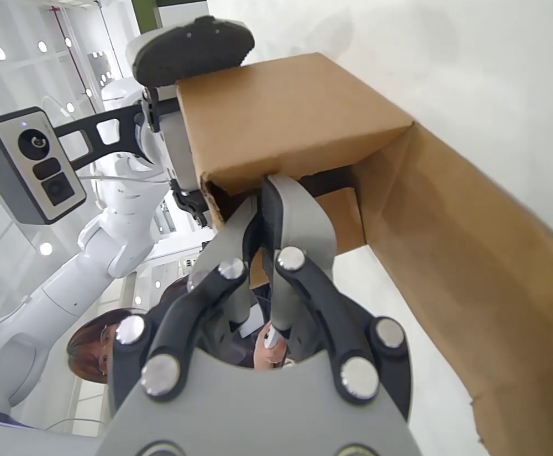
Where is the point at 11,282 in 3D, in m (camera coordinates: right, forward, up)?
(-4.127, 3.885, -0.874)

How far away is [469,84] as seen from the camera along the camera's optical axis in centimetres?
6.7

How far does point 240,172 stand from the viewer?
0.297 feet

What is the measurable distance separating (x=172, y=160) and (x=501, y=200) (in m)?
0.170

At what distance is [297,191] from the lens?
0.099 metres

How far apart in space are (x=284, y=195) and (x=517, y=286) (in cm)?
7.6

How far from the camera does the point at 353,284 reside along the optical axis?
20.3 centimetres

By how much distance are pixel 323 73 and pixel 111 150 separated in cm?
18.6

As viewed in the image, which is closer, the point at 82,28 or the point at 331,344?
the point at 331,344

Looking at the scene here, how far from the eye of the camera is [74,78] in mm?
5415

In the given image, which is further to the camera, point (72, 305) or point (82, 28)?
point (82, 28)

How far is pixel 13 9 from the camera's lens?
154.80 inches

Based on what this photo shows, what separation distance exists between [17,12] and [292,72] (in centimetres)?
755.2

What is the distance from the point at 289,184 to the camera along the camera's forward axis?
101 mm

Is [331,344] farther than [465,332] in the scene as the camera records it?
No

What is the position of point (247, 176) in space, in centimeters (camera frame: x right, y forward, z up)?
(-1.1, 9.5, 1.9)

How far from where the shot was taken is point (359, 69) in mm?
109

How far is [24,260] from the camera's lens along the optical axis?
4.128m

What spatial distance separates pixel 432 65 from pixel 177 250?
6.604 metres

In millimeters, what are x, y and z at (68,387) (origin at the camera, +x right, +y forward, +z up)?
(-3145, 3975, -2431)

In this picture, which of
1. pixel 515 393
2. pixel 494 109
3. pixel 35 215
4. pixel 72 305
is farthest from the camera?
pixel 72 305

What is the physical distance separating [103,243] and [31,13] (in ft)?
24.616

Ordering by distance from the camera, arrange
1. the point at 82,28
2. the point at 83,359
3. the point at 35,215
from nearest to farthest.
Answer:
the point at 35,215 < the point at 83,359 < the point at 82,28
